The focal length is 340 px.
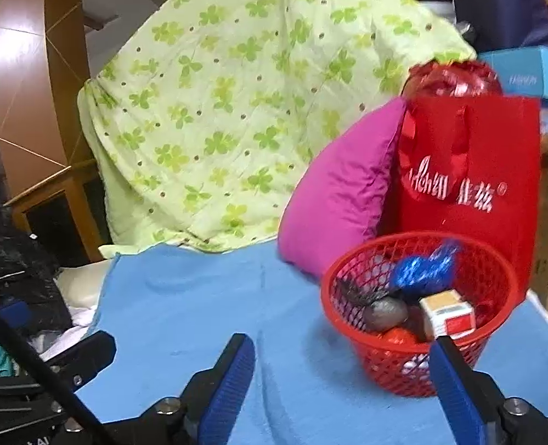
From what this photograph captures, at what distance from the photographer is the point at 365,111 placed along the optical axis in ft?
2.883

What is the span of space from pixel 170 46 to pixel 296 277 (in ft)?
3.589

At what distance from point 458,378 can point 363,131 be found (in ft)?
1.951

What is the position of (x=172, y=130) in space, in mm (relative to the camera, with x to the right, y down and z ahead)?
(-411, -362, 1268)

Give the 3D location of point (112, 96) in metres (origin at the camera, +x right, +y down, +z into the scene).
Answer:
(-0.708, -0.535, 1.258)

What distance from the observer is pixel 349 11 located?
2.799 feet

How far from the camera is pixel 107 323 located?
0.807 metres

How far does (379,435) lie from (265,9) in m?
1.403

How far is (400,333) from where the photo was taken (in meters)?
0.349

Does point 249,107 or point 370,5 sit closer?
point 370,5

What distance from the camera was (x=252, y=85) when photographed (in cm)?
123.6

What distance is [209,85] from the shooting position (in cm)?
124.4

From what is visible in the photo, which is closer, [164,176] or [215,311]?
[215,311]

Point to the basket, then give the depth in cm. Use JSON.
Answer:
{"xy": [421, 307], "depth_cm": 37.5}

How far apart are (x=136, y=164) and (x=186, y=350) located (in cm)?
87.7

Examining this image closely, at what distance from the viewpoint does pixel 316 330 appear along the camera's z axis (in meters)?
0.543

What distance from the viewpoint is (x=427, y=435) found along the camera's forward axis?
0.309 metres

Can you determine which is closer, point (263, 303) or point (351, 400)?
point (351, 400)
